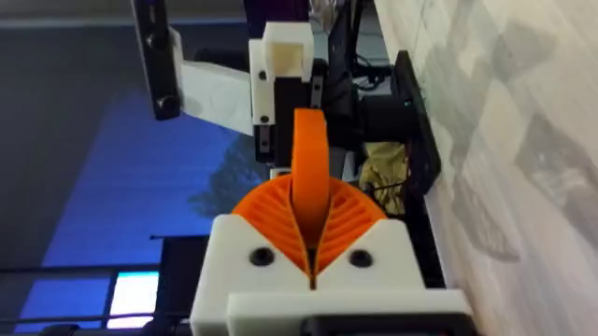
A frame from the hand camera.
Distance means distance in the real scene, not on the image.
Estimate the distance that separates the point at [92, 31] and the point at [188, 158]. Roughly 1.80 m.
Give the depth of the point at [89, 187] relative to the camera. The point at [89, 187] sits about 2.67 m away.
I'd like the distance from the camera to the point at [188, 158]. It's about 2.82 m away.
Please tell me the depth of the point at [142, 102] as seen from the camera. Roughly 3.04 m from the viewpoint.
